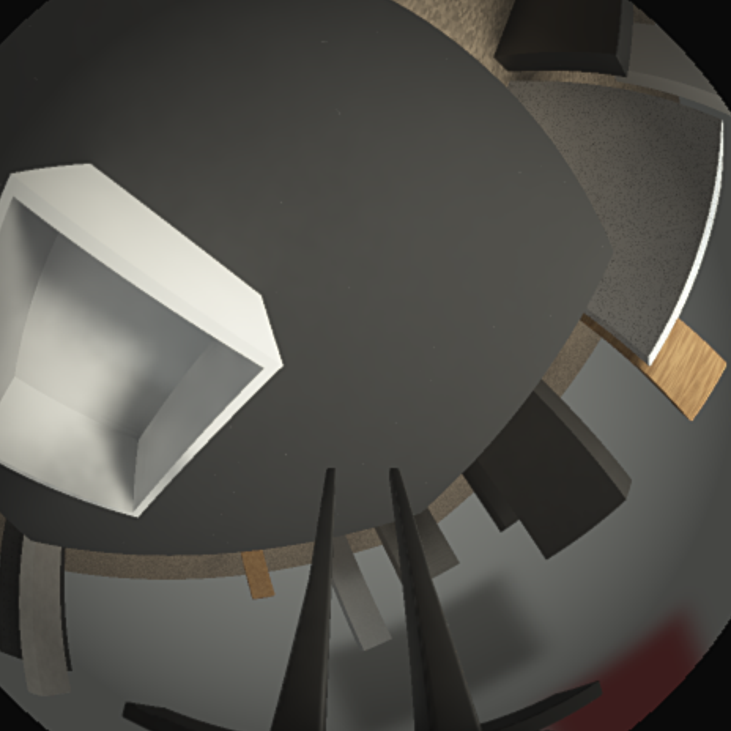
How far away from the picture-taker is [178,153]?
9.5cm

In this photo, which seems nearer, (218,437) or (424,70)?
(424,70)

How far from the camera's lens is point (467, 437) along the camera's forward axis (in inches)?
17.63

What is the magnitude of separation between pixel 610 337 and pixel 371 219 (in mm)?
1175

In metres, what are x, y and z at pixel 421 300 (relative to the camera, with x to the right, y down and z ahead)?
(0.045, -0.052, 0.224)

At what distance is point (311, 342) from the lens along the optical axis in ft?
0.673

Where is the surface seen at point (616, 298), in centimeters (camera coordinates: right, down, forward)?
(71.4, -18.4, 59.0)

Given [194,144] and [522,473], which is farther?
[522,473]

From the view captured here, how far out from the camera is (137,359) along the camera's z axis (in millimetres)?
147

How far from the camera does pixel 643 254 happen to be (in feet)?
1.647

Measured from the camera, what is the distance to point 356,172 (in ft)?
0.466

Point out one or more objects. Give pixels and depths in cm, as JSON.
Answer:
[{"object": "bin", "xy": [104, 341], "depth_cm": 12.8}]

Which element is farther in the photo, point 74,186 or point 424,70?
point 424,70

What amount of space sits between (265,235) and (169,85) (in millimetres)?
105

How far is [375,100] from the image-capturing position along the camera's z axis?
11.6 centimetres

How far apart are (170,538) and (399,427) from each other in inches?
14.58

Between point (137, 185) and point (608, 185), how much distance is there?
1.091 m

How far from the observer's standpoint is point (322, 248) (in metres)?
0.164
